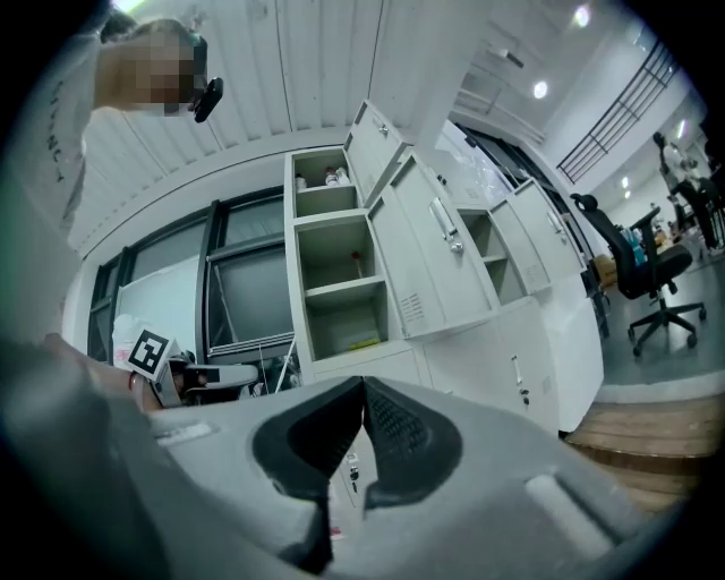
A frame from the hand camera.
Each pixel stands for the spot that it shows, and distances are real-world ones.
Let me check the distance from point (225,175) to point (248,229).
I get 0.59 meters.
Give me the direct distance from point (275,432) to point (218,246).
That's roughly 1.97 meters.
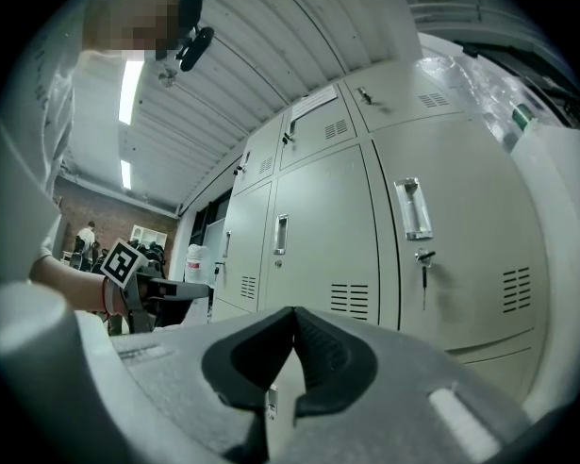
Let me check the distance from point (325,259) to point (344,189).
I get 0.16 meters.
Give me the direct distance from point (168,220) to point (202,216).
That's roughly 1.62 meters.
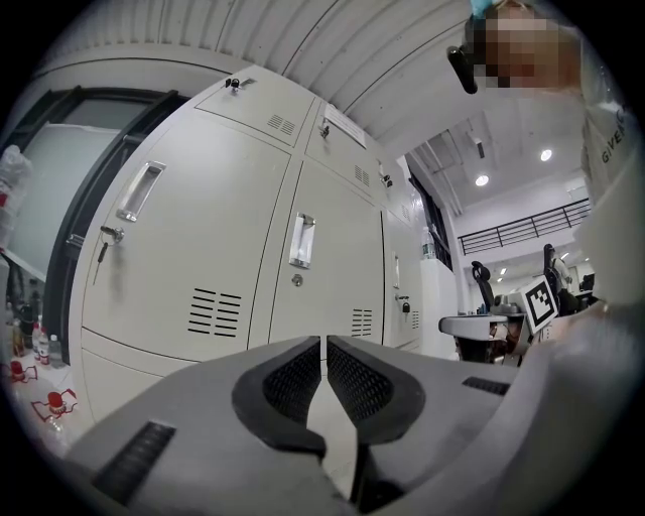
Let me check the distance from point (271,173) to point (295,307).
I get 0.26 meters.
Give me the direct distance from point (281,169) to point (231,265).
That's roughly 0.22 meters.
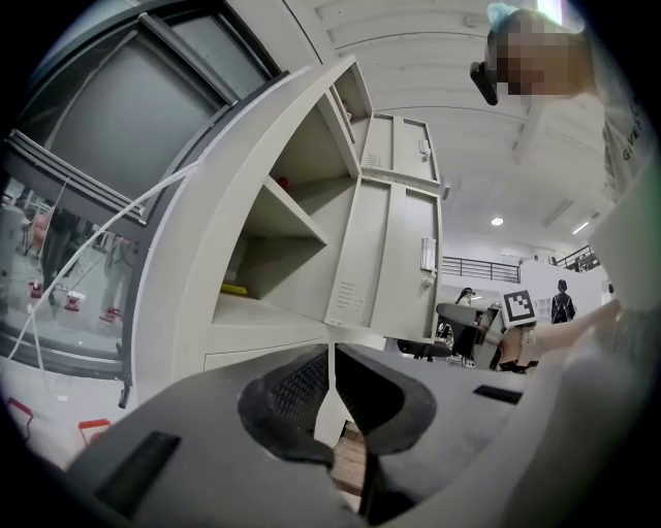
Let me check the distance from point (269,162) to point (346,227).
I get 0.28 meters.
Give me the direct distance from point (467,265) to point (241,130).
That's roughly 8.28 meters.
